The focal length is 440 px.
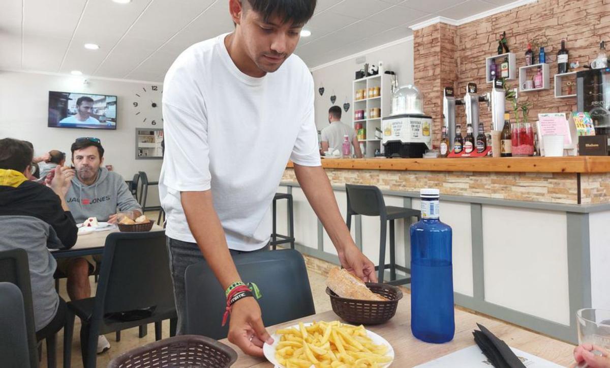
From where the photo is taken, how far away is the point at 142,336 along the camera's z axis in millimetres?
2572

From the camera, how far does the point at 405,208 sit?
298cm

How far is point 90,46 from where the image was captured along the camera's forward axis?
20.1 ft

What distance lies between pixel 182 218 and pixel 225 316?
0.49 m

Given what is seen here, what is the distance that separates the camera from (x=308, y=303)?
48.2 inches

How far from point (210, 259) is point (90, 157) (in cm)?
229

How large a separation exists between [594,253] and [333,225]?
171cm

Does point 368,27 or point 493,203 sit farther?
point 368,27

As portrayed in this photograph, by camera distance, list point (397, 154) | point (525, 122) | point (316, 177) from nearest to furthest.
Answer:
1. point (316, 177)
2. point (525, 122)
3. point (397, 154)

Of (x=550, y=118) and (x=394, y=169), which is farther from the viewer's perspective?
(x=394, y=169)

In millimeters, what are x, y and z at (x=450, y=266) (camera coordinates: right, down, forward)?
(275, 155, 828)

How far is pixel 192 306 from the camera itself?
1062mm

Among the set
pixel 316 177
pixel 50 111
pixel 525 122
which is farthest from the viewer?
pixel 50 111

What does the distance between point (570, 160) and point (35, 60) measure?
756cm

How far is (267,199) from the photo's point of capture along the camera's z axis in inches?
50.4

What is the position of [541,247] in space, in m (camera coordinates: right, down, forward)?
(1.27, 0.34, 2.36)

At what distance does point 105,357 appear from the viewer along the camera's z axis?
229cm

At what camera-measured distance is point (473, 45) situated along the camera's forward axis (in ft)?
17.5

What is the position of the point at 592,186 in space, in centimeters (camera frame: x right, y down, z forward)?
(144, 1, 219)

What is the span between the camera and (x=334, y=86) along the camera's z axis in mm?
7621

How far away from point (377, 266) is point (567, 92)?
317cm

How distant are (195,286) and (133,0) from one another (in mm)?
4243
